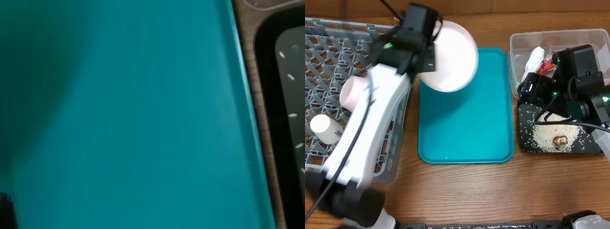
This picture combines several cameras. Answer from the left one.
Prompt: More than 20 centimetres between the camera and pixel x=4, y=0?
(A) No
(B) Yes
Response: B

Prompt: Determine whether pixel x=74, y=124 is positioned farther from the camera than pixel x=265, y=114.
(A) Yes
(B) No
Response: A

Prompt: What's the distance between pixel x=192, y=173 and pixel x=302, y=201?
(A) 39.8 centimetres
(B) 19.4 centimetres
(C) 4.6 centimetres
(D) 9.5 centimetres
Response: D

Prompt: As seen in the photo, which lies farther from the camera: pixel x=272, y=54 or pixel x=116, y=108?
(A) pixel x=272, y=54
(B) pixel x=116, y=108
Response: B

